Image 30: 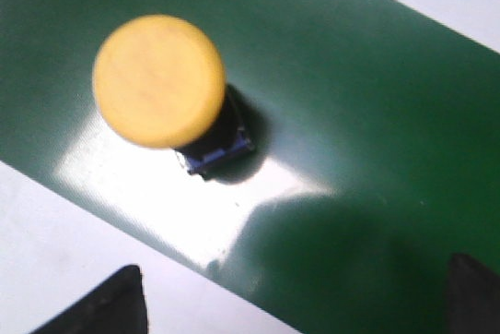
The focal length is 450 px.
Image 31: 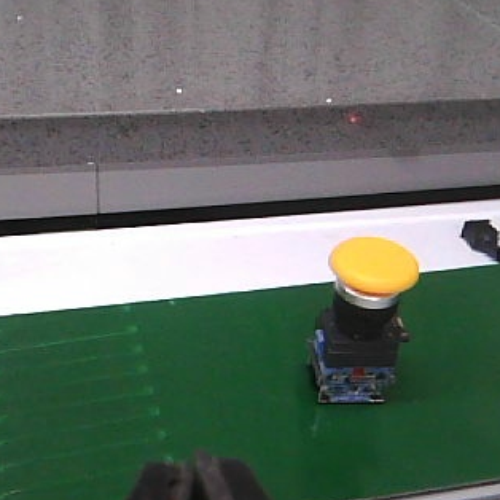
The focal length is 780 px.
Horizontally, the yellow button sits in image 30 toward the left.
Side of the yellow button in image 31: right.
